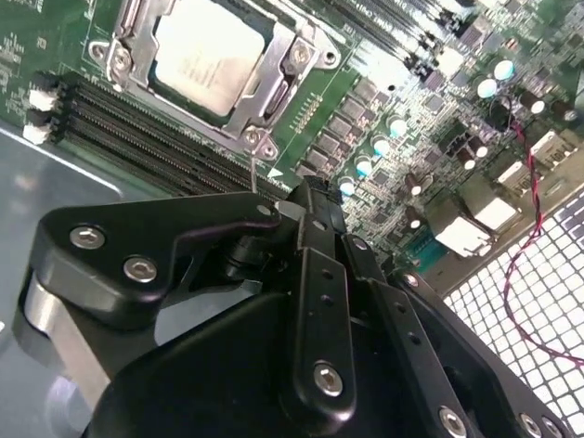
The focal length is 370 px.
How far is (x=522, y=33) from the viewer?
0.156m

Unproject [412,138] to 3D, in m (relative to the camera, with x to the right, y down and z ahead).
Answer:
(0.061, -0.041, 0.187)

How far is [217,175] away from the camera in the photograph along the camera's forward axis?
206mm

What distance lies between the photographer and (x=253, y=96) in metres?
0.174

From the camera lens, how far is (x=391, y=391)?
74 mm

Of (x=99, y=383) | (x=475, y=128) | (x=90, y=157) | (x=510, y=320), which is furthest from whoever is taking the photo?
(x=90, y=157)

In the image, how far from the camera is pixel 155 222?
0.082m

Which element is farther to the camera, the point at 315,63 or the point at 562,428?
the point at 315,63

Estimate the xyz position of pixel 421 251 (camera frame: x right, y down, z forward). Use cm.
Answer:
(7.7, 2.0, 22.0)

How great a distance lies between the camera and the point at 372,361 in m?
0.080

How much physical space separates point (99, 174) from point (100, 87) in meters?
0.049

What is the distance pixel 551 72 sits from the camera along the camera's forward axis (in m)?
0.164

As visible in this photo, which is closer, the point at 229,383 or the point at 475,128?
the point at 229,383

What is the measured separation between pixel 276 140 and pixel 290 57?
43 mm

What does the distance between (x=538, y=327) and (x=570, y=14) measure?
0.425 feet

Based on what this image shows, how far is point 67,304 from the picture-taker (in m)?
0.066

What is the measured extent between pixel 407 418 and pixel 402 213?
157 mm
